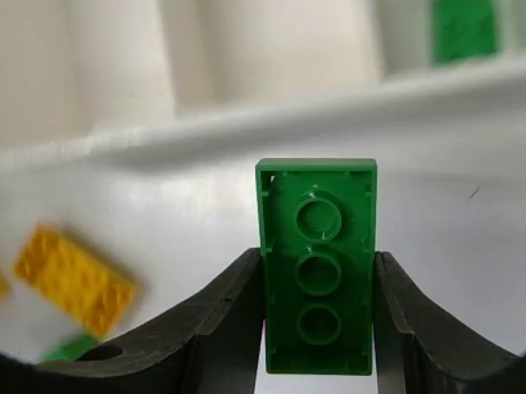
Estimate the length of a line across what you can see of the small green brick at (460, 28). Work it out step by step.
Actual span ≈ 3.2 cm
Opposite edges: (434, 31), (496, 26)
Span in the image = √((496 − 434)² + (31 − 26)²) = 62 px
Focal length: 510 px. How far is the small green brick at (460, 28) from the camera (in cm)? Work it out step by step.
Distance from the camera = focal length × actual span ÷ span in the image = 510 × 3.2 ÷ 62 = 26.3 cm
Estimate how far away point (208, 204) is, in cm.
27.4
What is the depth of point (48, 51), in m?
0.256
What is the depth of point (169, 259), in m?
0.275
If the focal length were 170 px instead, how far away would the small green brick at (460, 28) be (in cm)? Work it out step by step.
Distance from the camera = focal length × actual span ÷ span in the image = 170 × 3.2 ÷ 62 = 8.8 cm
